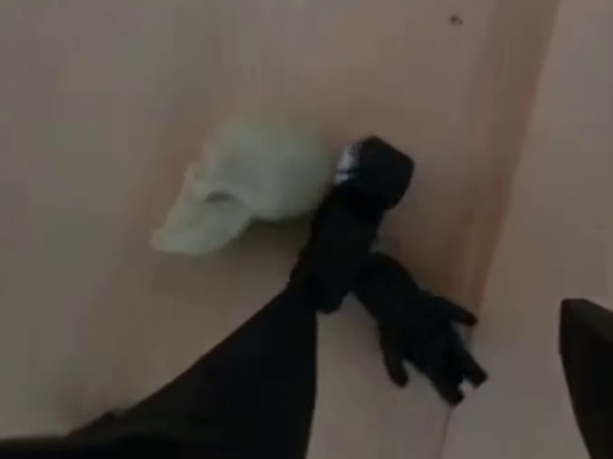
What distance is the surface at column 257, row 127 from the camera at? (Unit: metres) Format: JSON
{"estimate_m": 0.115}
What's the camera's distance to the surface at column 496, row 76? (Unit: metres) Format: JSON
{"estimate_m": 0.119}
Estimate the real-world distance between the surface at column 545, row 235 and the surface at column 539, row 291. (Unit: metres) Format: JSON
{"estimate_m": 0.013}
